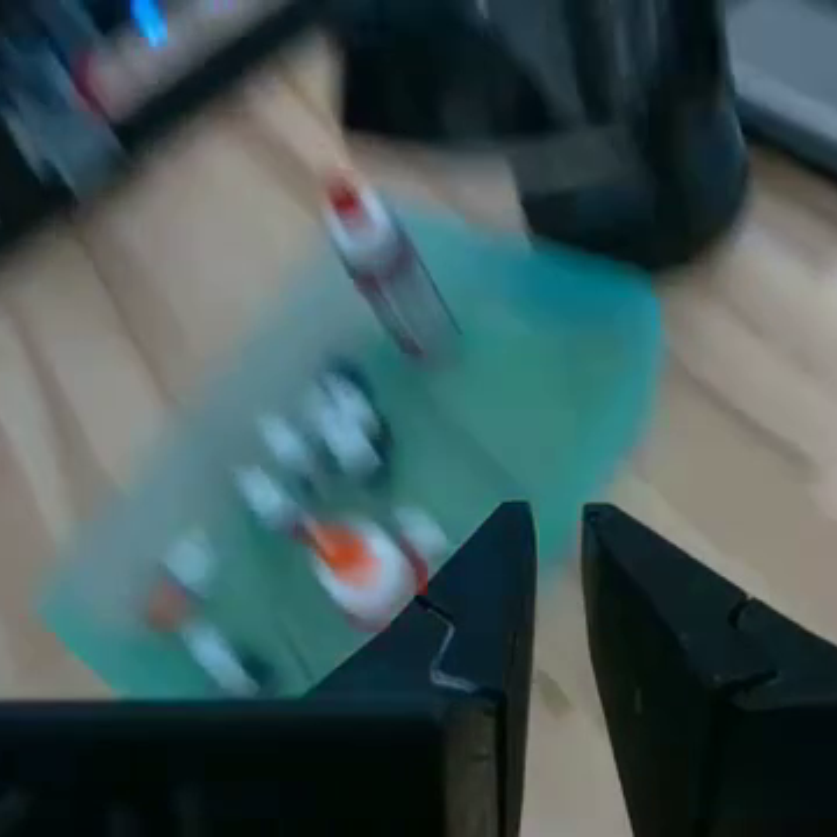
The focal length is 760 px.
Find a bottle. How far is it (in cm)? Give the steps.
Pixel: (370, 240)
Opposite edges: (355, 285), (415, 249)
Size in pixels = √((415 - 355)² + (285 - 249)²) = 70 px
True size ≈ 3.4 cm
Distance = focal length · true size / size in pixels = 760 · 3.4 / 70 = 36.9 cm
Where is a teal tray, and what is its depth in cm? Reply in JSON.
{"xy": [519, 417], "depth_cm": 37.9}
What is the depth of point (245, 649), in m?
0.355
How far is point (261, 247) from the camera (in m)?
0.496
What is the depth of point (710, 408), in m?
0.355
